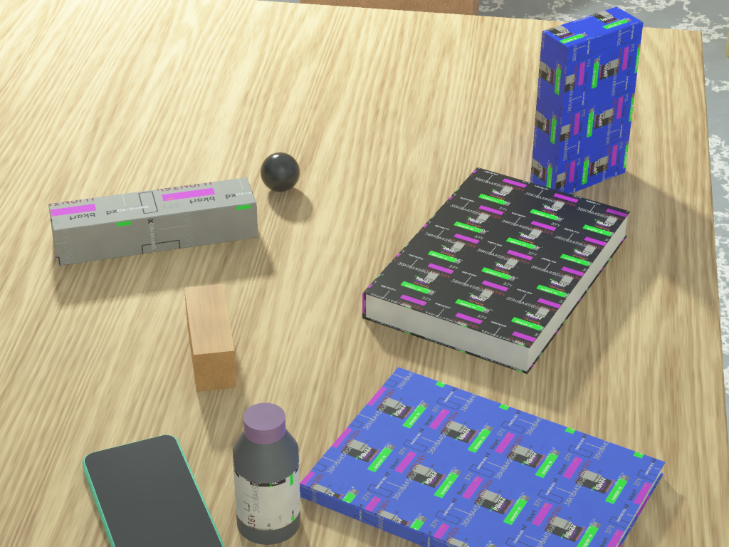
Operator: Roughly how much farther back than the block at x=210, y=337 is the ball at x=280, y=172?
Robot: Just about 0.22 m.
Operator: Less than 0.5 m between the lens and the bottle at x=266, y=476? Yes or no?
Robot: no
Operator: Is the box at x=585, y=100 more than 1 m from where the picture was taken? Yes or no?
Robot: yes
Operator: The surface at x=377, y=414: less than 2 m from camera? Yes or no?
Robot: yes
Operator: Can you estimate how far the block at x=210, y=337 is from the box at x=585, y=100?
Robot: Somewhere around 0.44 m.
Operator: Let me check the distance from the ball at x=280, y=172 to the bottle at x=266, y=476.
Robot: About 0.46 m apart.
